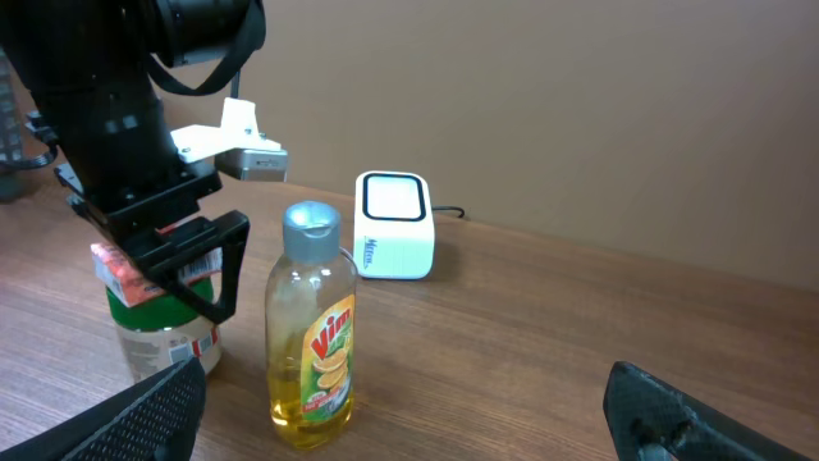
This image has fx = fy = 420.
Current distance from fingertips to the bottle near x=311, y=282 (mm)? No need to be exact. 144
Is the separation between the white barcode scanner and the tool tip below 800 mm? Yes.
